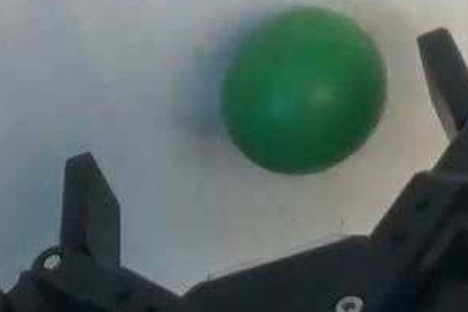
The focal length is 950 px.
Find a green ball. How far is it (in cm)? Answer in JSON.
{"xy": [302, 93], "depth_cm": 23.8}
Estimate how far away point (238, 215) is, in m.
0.31
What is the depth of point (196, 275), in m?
0.33
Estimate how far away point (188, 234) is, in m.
0.32
